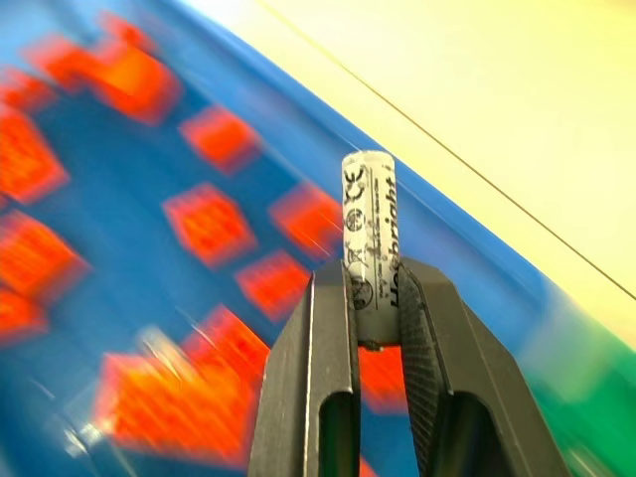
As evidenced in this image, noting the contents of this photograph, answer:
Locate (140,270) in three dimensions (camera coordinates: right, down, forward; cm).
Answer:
(-8.5, 1.6, 19.2)

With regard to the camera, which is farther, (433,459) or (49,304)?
(49,304)

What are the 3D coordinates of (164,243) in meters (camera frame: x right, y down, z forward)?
(-0.075, 0.003, 0.198)

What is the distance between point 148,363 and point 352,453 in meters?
0.14

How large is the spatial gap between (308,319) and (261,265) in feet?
0.40

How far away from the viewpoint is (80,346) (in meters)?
0.18

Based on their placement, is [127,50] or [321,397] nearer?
[321,397]

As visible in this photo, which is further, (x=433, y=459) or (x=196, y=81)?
(x=196, y=81)

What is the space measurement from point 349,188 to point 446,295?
0.04m

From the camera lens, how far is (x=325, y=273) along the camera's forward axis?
82mm

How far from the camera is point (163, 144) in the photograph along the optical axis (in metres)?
0.22

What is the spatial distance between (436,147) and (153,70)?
178 millimetres

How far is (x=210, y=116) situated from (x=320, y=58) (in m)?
0.09

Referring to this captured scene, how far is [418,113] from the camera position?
24.8 cm

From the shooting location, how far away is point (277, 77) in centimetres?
24.1

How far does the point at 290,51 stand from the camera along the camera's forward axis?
0.839ft

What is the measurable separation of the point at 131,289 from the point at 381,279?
143mm

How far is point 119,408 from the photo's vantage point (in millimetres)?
164

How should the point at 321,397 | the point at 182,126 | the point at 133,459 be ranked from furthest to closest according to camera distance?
the point at 182,126, the point at 133,459, the point at 321,397

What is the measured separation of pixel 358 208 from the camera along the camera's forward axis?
0.316 ft

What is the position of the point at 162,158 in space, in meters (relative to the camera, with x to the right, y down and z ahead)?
(-0.083, -0.044, 0.217)

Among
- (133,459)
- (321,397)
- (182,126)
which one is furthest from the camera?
(182,126)

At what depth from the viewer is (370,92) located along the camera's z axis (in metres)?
0.25
